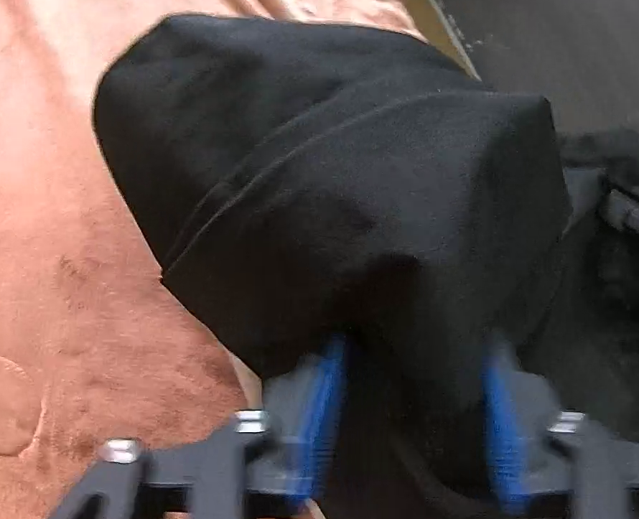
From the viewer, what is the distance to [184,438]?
0.218 meters

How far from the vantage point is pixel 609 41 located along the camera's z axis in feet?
2.728

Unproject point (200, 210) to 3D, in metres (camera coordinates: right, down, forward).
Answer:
(-0.036, -0.014, 0.129)

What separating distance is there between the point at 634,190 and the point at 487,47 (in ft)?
3.804

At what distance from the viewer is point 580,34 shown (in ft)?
2.923

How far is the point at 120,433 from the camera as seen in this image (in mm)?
202

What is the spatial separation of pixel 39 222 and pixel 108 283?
5.5cm

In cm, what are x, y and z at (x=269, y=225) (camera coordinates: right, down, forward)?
(-1.3, -0.9, 11.4)

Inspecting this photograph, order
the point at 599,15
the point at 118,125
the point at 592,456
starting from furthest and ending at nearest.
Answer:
the point at 599,15 → the point at 118,125 → the point at 592,456

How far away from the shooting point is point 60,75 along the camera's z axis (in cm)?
24.6

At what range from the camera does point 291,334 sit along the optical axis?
0.119 m

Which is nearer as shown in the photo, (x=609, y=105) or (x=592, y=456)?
(x=592, y=456)

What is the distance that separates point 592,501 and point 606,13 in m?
1.203

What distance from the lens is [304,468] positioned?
0.244 ft

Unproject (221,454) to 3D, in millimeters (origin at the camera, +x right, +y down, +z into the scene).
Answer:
(-19, 36, 75)

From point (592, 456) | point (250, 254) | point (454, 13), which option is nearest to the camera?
point (592, 456)

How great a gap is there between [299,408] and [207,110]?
0.319 ft

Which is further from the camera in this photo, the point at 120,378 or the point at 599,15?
the point at 599,15

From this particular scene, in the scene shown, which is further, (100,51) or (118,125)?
(100,51)

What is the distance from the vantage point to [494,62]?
1.132 m

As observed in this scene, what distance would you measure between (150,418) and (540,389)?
0.195 meters

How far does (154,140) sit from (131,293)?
11.4cm

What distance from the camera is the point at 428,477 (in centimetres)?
12.2
